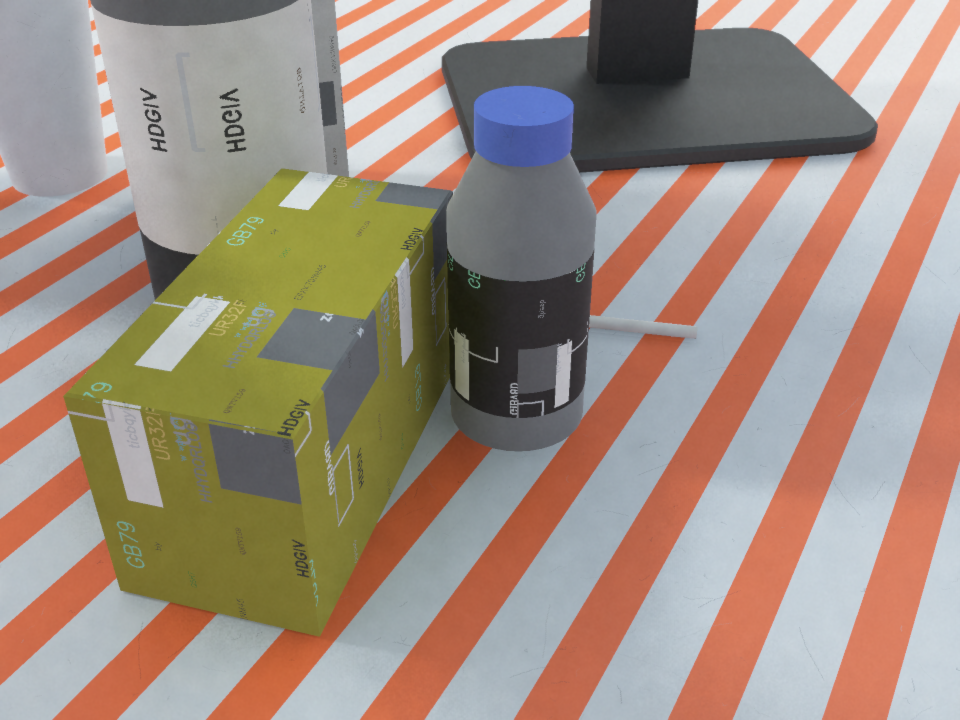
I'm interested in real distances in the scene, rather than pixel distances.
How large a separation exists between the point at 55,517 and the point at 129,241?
17.9cm

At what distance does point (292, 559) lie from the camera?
29.2 centimetres

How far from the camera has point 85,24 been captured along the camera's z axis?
498 mm

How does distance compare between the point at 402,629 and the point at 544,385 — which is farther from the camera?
the point at 544,385

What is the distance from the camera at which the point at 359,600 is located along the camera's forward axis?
0.320m

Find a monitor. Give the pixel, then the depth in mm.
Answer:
[668,90], 607 mm

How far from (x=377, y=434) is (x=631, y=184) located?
25.6 centimetres

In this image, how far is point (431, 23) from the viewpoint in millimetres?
726

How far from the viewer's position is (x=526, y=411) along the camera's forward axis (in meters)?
0.364

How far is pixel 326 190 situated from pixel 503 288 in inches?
3.04

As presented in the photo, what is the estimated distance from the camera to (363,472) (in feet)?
1.060

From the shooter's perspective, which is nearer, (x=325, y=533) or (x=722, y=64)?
(x=325, y=533)

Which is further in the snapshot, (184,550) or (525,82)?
(525,82)

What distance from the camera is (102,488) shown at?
11.67 inches

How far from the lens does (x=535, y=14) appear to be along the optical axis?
741 millimetres

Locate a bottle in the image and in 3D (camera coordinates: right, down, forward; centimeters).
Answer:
[520, 274], at (1.2, -2.6, 33.2)

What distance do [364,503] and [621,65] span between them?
37.0 cm

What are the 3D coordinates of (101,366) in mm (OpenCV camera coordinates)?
(-101, 2, 288)

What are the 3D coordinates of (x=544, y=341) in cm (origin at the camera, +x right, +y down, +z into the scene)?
(2.1, -0.6, 34.8)
